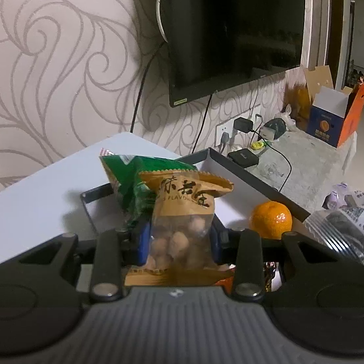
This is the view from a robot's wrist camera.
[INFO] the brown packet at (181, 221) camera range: 0.13 metres
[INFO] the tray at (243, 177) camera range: 0.27 metres
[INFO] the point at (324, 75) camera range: 1.17 metres
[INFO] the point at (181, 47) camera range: 0.48 metres
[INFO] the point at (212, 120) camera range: 0.81 metres
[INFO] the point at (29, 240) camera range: 0.23 metres
